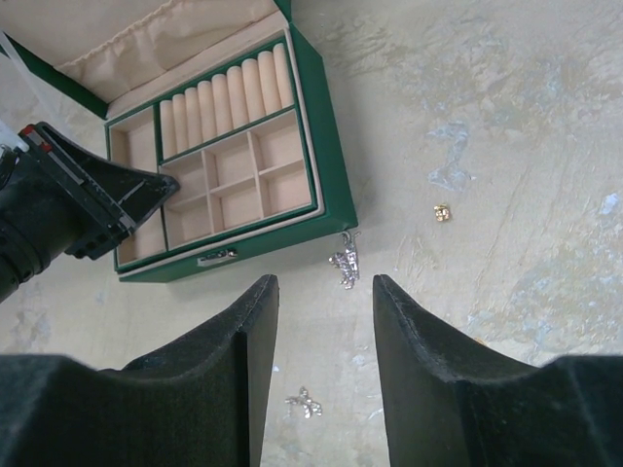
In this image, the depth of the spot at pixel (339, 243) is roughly 14.7 inches.
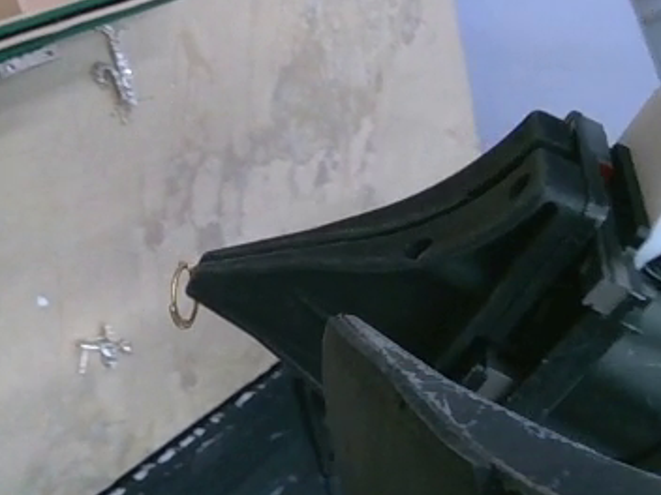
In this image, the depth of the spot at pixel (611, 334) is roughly 8.3 inches.
